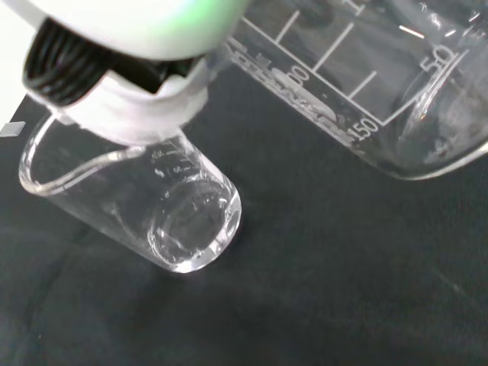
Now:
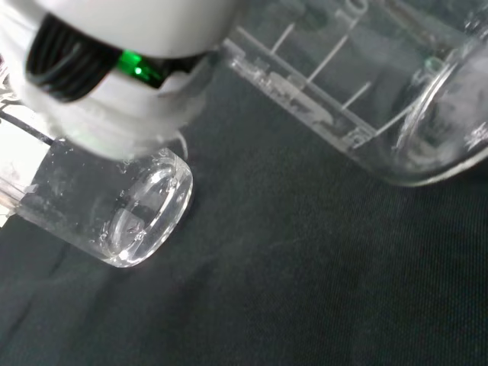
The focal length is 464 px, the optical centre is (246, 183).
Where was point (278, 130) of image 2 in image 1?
[331, 190]
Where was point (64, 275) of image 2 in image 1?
[98, 250]
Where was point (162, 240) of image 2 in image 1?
[213, 259]
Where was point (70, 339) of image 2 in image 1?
[120, 324]
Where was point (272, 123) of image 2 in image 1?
[324, 179]
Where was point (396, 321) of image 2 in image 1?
out of view
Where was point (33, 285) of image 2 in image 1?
[60, 246]
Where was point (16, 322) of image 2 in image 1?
[46, 281]
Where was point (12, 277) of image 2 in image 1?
[27, 225]
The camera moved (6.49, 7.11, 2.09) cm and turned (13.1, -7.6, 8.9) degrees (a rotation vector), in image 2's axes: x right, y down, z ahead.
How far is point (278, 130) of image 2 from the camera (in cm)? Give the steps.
In image 1: (331, 190)
Lens distortion: small
With the camera's turn undone = (331, 190) rotated by (-13.1, 7.6, -8.9) degrees = (409, 281)
Disparity in y = 281 − 130 = 151 px
Pixels from centre = 281 − 183 = 98 px
Depth = (focal length × move down − pixels from centre × move ahead) / disparity = (464 × 7.11 − 98 × 2.09) / 151 = (3299.04 − 204.82) / 151 = 3094.22 / 151 = 20.5 cm
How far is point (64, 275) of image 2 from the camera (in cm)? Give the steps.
In image 1: (98, 250)
Lens distortion: small
With the camera's turn undone = (98, 250) rotated by (-13.1, 7.6, -8.9) degrees = (177, 378)
Disparity in x = 177 − 64 = 113 px
Pixels from centre = 177 − 246 = -69 px
Depth = (focal length × move right − pixels from centre × move ahead) / disparity = (464 × 6.49 − (-69) × 2.09) / 113 = (3011.36 − (-144.21)) / 113 = 3155.57 / 113 = 27.9 cm
